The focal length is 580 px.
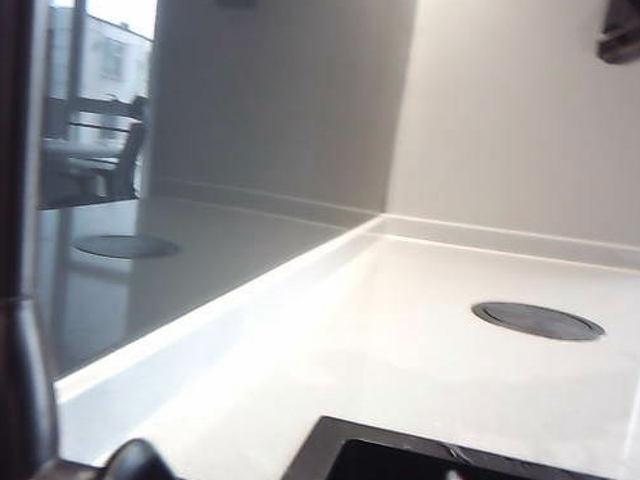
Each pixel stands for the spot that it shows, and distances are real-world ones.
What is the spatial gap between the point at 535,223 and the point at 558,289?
0.942 feet

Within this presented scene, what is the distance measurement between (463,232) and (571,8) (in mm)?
485

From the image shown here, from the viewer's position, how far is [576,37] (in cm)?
116.7

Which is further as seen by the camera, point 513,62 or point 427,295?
point 513,62

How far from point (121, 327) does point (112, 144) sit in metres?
0.124

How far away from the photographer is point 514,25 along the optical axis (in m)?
1.189

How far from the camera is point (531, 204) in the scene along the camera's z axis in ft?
4.038

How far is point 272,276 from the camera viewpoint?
620 millimetres

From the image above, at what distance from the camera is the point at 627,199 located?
118.8 cm

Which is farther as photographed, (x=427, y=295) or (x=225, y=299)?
(x=427, y=295)

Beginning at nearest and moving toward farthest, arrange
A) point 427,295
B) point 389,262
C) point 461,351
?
1. point 461,351
2. point 427,295
3. point 389,262

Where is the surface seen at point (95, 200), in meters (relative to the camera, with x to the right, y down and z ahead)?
(-0.136, -0.024, 0.356)

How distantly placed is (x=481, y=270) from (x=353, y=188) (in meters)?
0.293

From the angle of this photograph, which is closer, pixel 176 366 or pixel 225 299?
pixel 176 366

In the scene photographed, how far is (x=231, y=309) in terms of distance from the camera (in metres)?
0.510

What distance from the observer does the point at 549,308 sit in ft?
2.753

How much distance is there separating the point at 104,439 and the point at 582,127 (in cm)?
111.8

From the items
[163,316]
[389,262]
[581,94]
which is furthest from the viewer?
[581,94]

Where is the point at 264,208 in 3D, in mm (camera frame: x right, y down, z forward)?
(-59, -33, 620)

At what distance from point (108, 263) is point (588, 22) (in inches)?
43.88

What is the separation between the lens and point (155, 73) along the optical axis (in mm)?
399

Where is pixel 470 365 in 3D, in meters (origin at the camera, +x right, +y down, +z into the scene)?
(0.147, 0.123, 0.566)

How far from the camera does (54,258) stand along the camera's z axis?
329 millimetres
